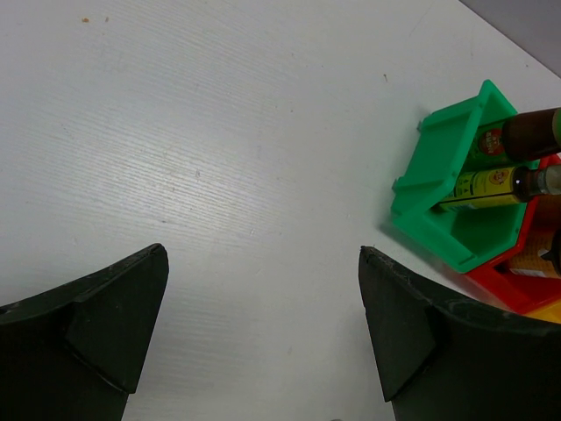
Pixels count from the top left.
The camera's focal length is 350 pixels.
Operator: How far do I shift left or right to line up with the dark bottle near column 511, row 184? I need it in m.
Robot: For the dark bottle near column 511, row 184: 0.237m right.
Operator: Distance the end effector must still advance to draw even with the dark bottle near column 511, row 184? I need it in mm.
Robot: Roughly 153mm.
